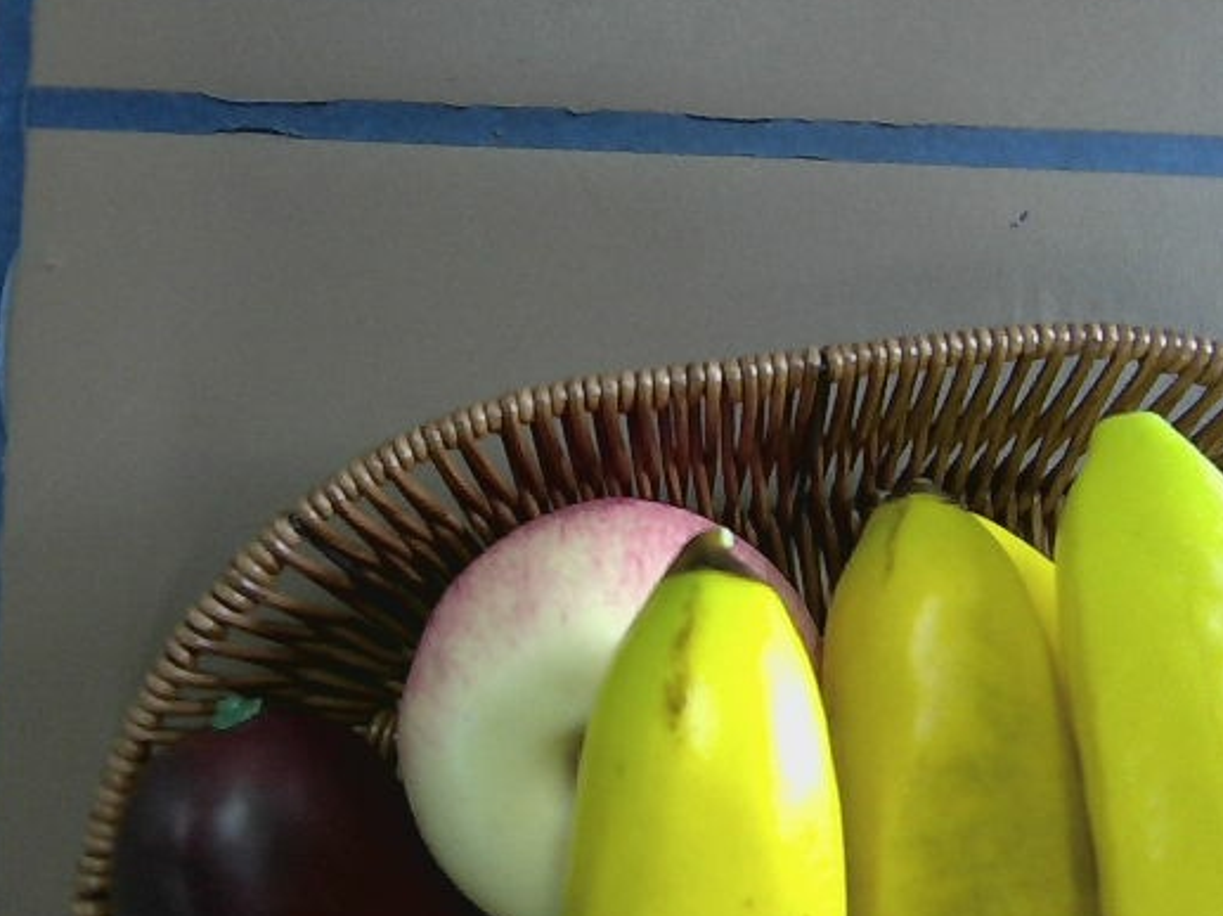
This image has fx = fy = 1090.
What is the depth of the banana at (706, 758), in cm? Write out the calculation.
Physical span ≈ 3.2 cm
Edges: (583, 758), (829, 758)
Span in pixels = 829 − 583 = 246 px
Distance = focal length × physical span / span in pixels = 1090 × 3.2 / 246 = 14.2 cm
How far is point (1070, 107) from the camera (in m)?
0.268
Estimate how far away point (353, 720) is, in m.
0.244
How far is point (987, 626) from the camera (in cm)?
17.4
